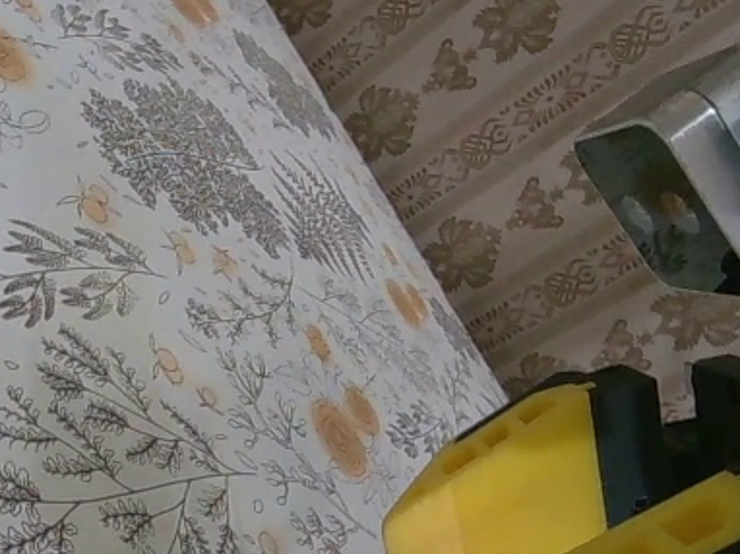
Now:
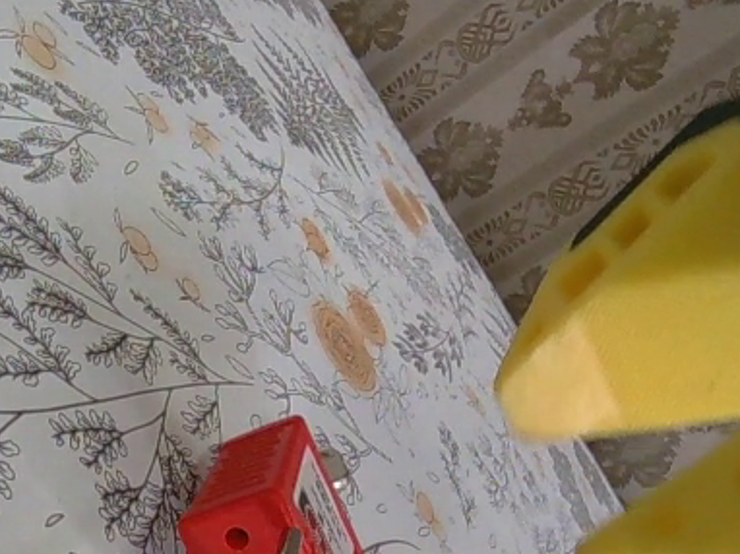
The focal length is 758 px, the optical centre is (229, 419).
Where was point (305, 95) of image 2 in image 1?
[316, 210]
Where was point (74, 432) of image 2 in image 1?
[116, 516]
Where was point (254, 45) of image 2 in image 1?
[272, 170]
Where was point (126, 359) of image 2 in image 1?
[156, 457]
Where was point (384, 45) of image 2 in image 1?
[394, 151]
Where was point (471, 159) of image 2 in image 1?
[473, 254]
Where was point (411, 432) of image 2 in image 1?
hidden
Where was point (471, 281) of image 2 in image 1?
[469, 368]
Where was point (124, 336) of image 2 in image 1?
[155, 439]
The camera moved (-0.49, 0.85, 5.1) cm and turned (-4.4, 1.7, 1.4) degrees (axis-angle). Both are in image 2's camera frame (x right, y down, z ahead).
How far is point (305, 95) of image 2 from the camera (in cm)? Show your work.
Match in image 1: (316, 210)
Lens distortion: small
Without the rotation = (316, 210) rotated by (4.4, -1.7, -1.4) degrees = (289, 145)
Disparity in y = 145 - 95 = 50 px
Pixels from centre = 145 - 419 = -274 px
Depth = (focal length × move down - pixels from centre × move ahead) / disparity = (758 × 0.85 - (-274) × 5.1) / 50 = (644.3 - (-1397.4)) / 50 = 2041.7 / 50 = 40.8 cm
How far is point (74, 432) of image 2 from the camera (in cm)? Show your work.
Match in image 1: (116, 516)
Lens distortion: small
Without the rotation = (116, 516) rotated by (4.4, -1.7, -1.4) degrees = (95, 461)
Disparity in y = 461 - 432 = 29 px
Pixels from centre = 461 - 419 = 42 px
Depth = (focal length × move down - pixels from centre × move ahead) / disparity = (758 × 0.85 - 42 × 5.1) / 29 = (644.3 - 214.2) / 29 = 430.1 / 29 = 14.8 cm
